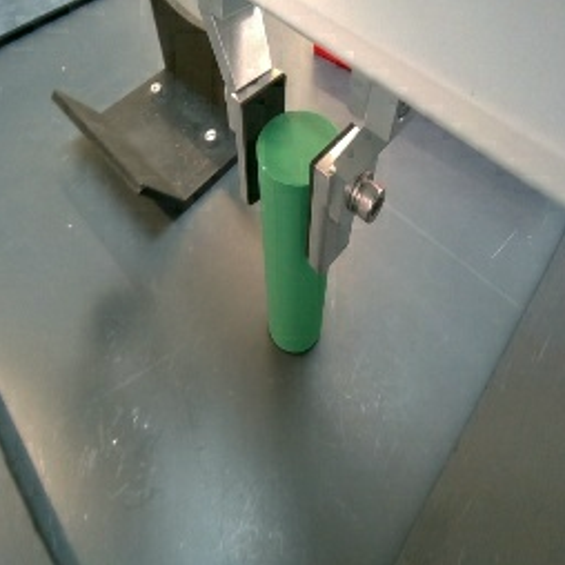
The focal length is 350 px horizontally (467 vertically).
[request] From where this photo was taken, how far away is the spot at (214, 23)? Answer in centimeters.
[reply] Its depth is about 11.6 cm.
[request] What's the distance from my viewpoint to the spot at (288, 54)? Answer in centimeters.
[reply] The camera is 34.3 cm from the spot at (288, 54).
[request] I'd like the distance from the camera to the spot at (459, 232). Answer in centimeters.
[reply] Roughly 24.2 cm from the viewpoint.
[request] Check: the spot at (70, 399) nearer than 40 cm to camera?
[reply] yes
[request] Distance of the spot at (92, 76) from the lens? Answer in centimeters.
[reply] The spot at (92, 76) sits about 33.4 cm away.
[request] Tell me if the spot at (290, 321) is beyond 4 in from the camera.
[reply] yes
